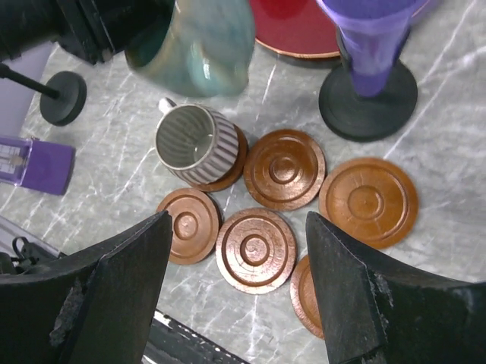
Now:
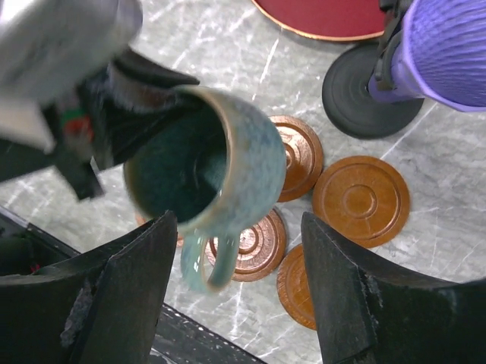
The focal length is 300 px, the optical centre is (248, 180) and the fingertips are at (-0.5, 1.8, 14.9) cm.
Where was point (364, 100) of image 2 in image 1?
[360, 105]
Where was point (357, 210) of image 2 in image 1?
[365, 211]
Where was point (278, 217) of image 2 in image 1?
[287, 226]
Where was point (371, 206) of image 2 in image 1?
[379, 206]
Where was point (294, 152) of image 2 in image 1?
[297, 162]
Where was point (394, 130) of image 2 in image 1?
[392, 130]
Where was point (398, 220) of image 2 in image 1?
[408, 217]
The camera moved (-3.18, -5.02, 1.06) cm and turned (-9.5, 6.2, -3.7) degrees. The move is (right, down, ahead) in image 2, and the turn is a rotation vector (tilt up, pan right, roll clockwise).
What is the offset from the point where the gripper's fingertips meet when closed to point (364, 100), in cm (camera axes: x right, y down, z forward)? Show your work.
In image 1: (360, 105)
Lens distortion: small
Without the rotation = (360, 105) rotated by (9.5, -6.2, 3.7) degrees = (336, 60)
Disparity in y = 60 − 100 = -40 px
Pixels from centre = 60 − 180 = -120 px
Depth = (focal length × move down − pixels from centre × move ahead) ÷ disparity = (300 × (-5.02) − (-120) × 1.06) ÷ (-40) = (-1506 − (-127.2)) ÷ (-40) = -1378.8 ÷ (-40) = 34.5 cm
Right of the camera ≈ 13.5 cm
Down from the camera ≈ -9.3 cm
Offset = (right, down, depth) − fingertips = (13.5, -9.3, 34.5) − (-0.5, 1.8, 14.9) = (14.0, -11.1, 19.6) cm
Between the fingers? no
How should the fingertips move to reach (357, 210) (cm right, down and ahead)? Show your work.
In image 1: (365, 211)
Lens distortion: small
Without the rotation = (365, 211) rotated by (9.5, -6.2, 3.7) degrees = (328, 167)
Disparity in y = 167 − 210 = -43 px
Pixels from centre = 167 − 180 = -13 px
Depth = (focal length × move down − pixels from centre × move ahead) ÷ disparity = (300 × (-5.02) − (-13) × 1.06) ÷ (-43) = (-1506 − (-13.78)) ÷ (-43) = -1492.22 ÷ (-43) = 34.7 cm
Right of the camera = (x − centre x) × depth ÷ focal length = (357 − 248) × 34.7 ÷ 300 = 12.6 cm
Down from the camera = (y − centre y) × depth ÷ focal length = (210 − 180) × 34.7 ÷ 300 = 3.5 cm
Offset = (right, down, depth) − fingertips = (12.6, 3.5, 34.7) − (-0.5, 1.8, 14.9) = (13.1, 1.7, 19.8) cm
Between the fingers? no
